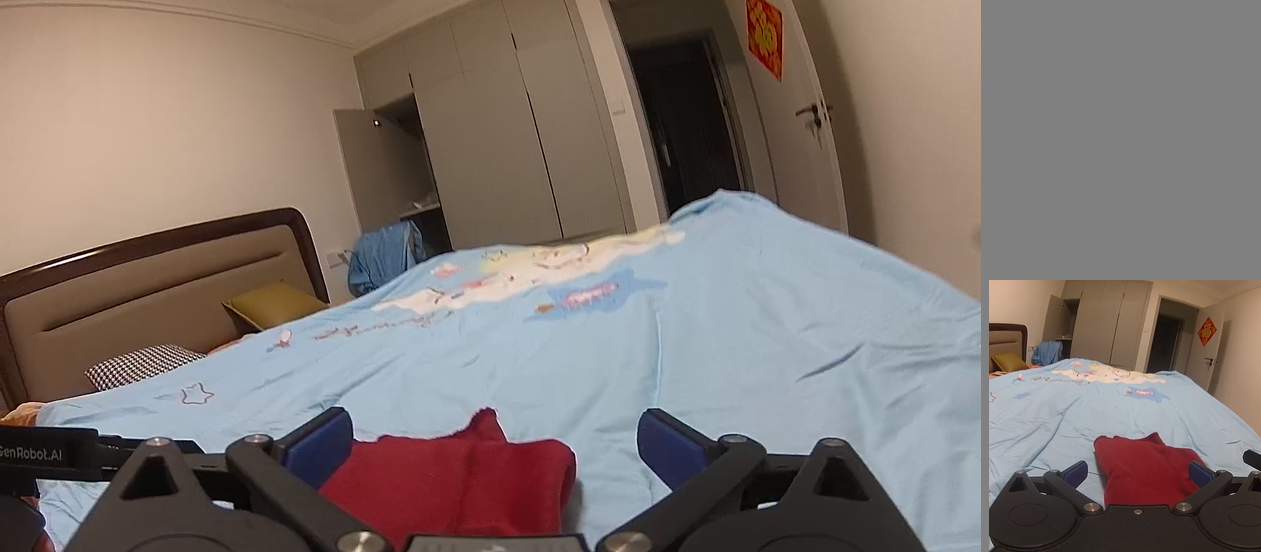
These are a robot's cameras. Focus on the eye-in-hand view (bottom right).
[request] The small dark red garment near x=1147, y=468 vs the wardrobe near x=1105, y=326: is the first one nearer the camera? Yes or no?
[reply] yes
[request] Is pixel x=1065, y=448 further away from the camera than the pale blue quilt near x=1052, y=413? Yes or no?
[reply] no
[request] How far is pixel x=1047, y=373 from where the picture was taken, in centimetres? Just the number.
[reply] 106
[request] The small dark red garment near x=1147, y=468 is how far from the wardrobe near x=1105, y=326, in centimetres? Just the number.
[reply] 290
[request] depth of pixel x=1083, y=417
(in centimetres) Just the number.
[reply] 53
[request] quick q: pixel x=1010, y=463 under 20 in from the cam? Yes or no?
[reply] yes
